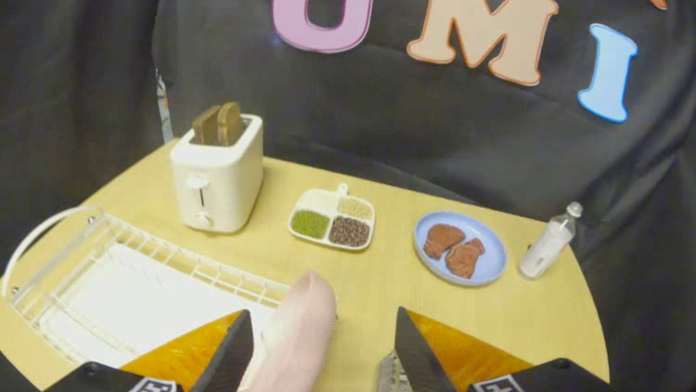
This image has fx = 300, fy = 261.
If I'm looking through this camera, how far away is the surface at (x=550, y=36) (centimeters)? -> The distance from the camera to the surface at (x=550, y=36) is 52.7 cm.
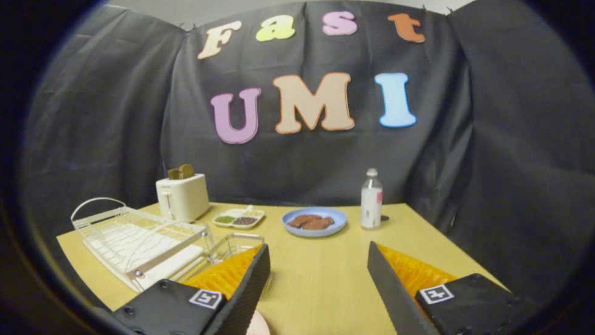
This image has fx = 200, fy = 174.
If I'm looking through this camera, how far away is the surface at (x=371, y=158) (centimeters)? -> The distance from the camera to the surface at (x=371, y=158) is 82.9 cm.
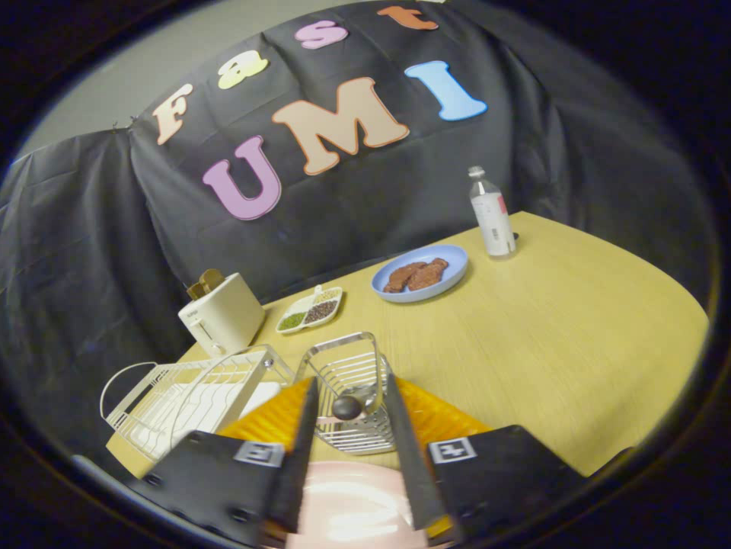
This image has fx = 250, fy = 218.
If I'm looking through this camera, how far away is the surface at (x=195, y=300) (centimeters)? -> The distance from the camera to the surface at (x=195, y=300) is 49.9 cm.
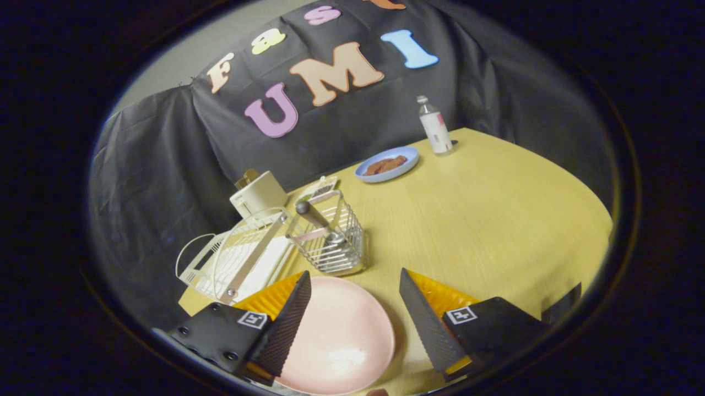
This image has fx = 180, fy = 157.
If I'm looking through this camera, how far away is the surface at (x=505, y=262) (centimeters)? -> The distance from the camera to the surface at (x=505, y=262) is 13.6 cm.
